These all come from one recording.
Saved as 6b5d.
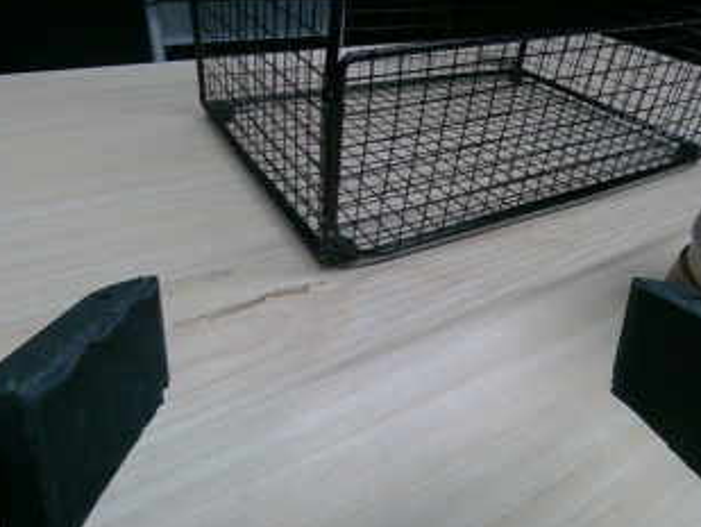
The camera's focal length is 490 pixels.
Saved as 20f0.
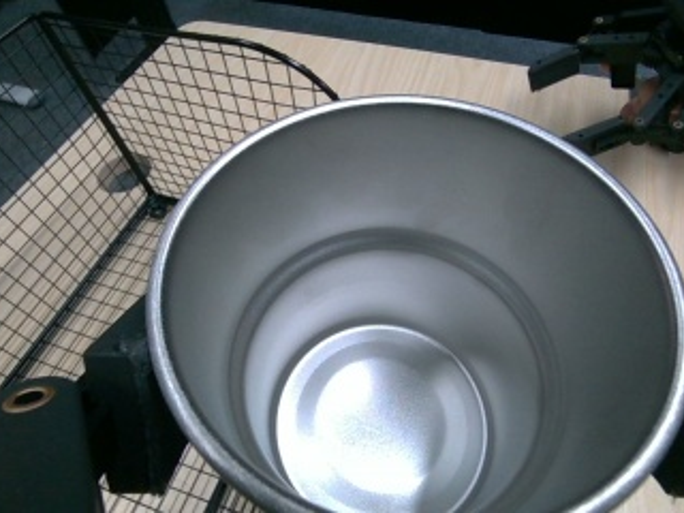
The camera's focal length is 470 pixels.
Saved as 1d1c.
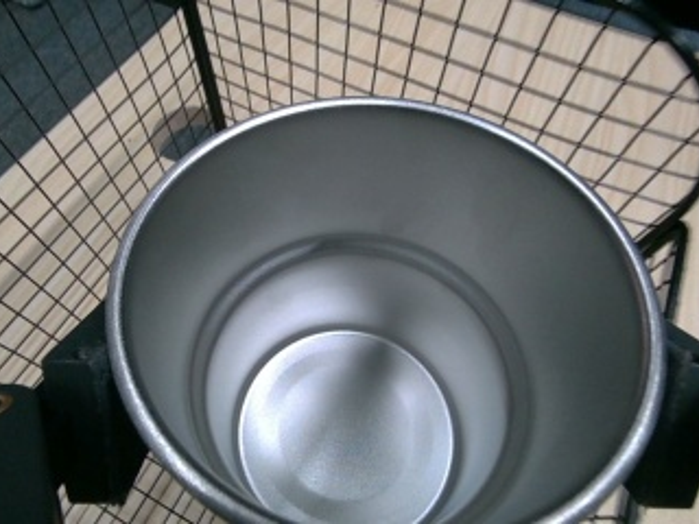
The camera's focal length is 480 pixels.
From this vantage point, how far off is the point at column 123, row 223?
Along the camera's viewing axis, the point at column 123, row 223 is 275 millimetres out.
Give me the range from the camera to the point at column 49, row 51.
The point at column 49, row 51 is at a depth of 1093 millimetres.
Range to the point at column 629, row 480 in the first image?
The point at column 629, row 480 in the first image appears at a camera distance of 164 millimetres.
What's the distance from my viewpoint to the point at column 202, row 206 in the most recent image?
The depth of the point at column 202, row 206 in the most recent image is 78 millimetres.
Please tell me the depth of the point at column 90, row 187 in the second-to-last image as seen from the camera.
The distance between the lens and the point at column 90, row 187 in the second-to-last image is 429 millimetres.
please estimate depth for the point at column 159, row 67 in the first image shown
Seen from the camera, the point at column 159, row 67 in the first image shown lies at a depth of 452 millimetres.
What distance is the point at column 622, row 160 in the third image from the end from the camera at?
The camera sees the point at column 622, row 160 in the third image from the end at a depth of 361 millimetres.
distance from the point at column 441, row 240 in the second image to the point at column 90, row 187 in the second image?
The straight-line distance between the point at column 441, row 240 in the second image and the point at column 90, row 187 in the second image is 420 millimetres.
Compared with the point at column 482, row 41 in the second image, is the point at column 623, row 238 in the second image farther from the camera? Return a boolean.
false
